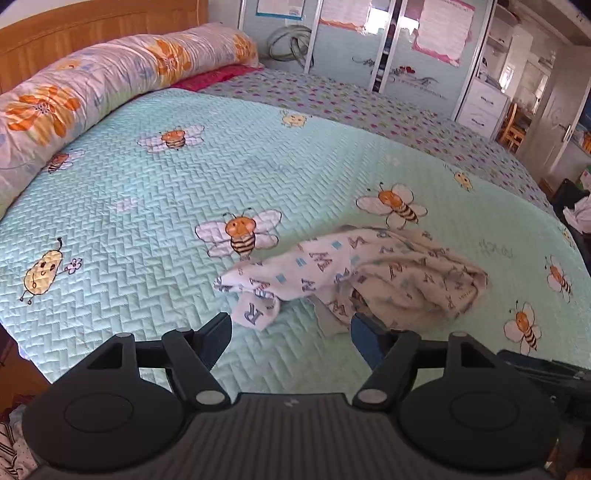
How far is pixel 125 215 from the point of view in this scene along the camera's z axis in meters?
0.435

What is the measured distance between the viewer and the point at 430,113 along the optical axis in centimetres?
121.4

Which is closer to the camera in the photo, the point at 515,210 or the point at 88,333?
the point at 88,333

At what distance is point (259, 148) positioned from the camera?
64.3 cm

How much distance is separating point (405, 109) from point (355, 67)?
1.098 meters

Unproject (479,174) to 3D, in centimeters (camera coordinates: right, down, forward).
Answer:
(70.0, -28.4, 81.7)

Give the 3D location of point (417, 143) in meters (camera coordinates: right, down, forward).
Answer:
(0.465, -0.394, 0.877)

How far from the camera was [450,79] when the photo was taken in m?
1.649

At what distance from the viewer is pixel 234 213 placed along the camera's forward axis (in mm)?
477

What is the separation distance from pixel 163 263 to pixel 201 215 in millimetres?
118

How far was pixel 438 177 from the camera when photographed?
71.1cm

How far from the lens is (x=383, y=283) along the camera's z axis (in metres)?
0.322

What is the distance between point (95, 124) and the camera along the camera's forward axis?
0.621m

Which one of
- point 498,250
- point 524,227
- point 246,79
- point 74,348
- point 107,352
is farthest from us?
point 246,79

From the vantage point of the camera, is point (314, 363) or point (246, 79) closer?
point (314, 363)

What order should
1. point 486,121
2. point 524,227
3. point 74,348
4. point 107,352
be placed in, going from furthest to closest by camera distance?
point 486,121 → point 524,227 → point 74,348 → point 107,352

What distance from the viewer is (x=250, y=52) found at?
3.885ft

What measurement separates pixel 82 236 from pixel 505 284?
2.719 ft

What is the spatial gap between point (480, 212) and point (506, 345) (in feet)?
1.353

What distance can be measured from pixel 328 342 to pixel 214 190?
352mm

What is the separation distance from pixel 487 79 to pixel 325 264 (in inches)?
96.66

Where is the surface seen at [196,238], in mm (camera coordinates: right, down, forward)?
(-151, -21, 426)

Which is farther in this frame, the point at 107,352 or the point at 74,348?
the point at 74,348
